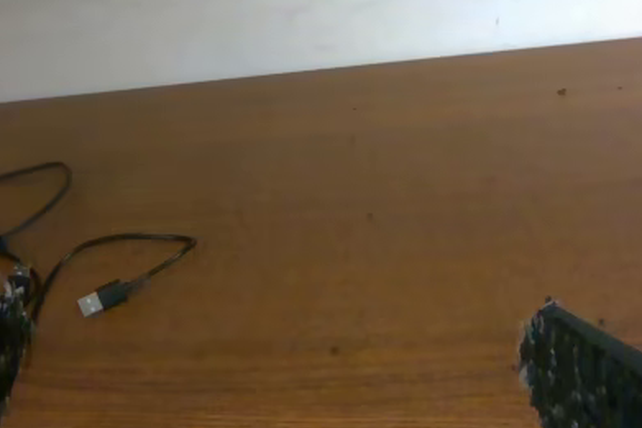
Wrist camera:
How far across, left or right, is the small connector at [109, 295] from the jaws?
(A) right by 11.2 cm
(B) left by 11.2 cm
B

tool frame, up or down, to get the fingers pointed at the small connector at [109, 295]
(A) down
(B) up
A

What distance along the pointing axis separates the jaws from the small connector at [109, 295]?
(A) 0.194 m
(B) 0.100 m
A

